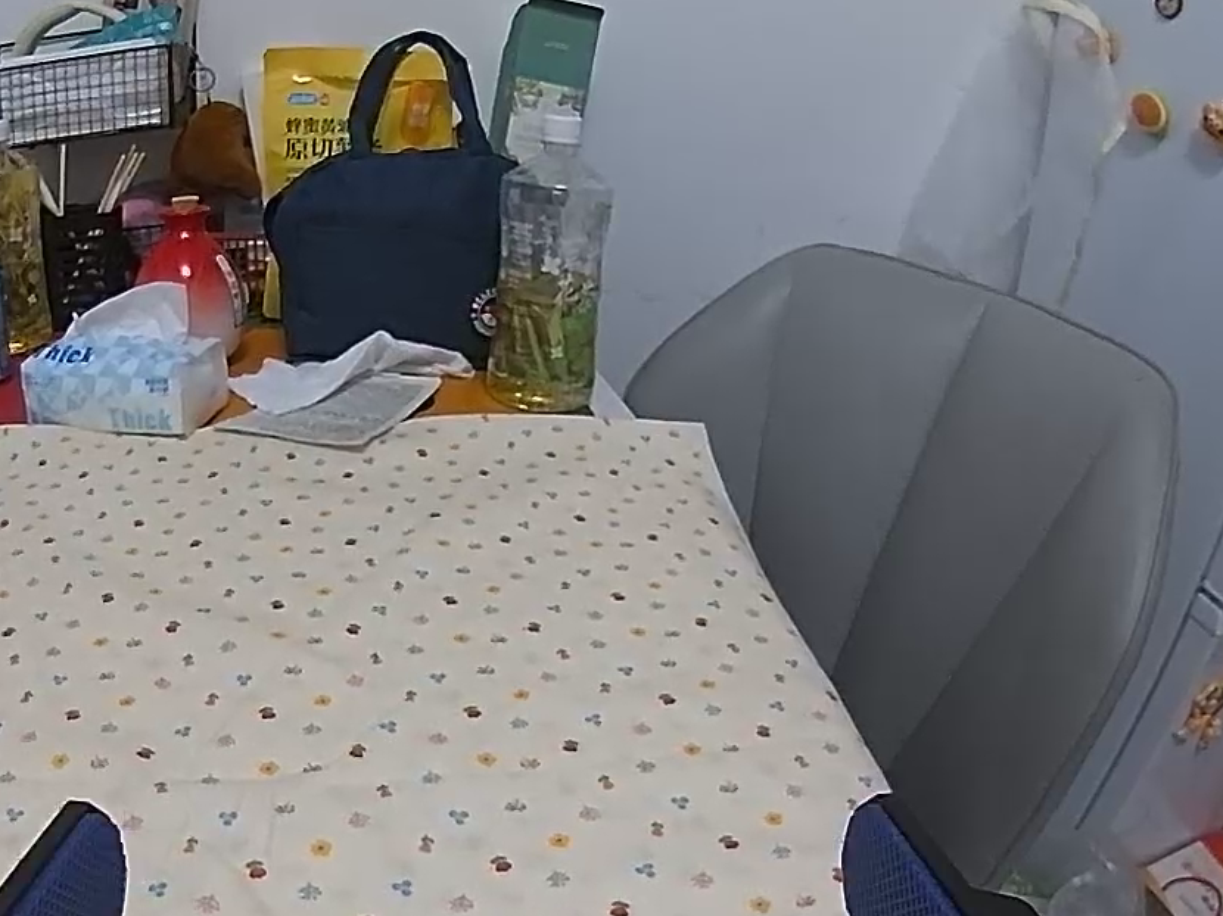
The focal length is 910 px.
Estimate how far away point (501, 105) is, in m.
0.941
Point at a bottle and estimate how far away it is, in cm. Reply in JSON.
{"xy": [556, 205], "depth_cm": 63.5}
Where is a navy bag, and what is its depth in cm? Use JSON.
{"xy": [376, 239], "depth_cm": 71.2}
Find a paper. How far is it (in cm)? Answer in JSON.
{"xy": [286, 385], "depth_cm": 71.7}
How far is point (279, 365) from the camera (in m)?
0.750
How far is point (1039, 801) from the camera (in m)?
0.487
